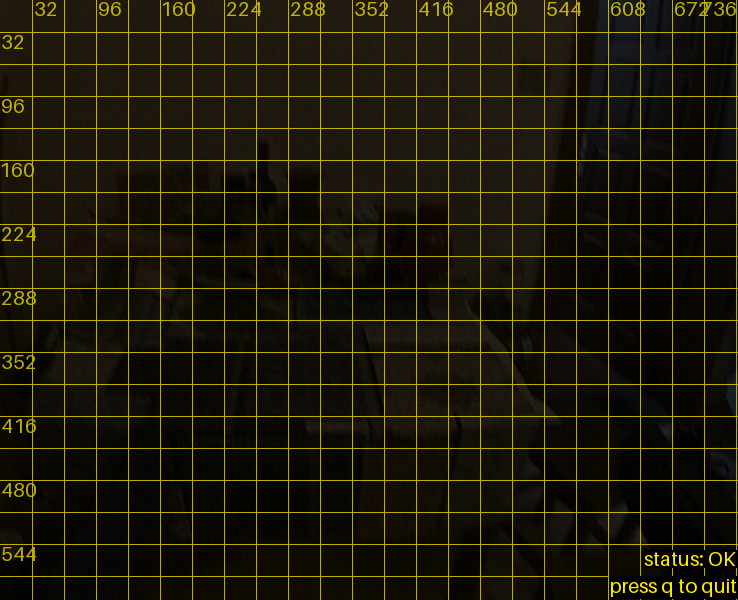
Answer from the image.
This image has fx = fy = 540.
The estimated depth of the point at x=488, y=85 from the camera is 4.1ft.
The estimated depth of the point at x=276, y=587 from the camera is 3.8ft.
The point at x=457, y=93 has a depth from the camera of 4.1ft.
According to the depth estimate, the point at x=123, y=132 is 3.8ft from the camera.
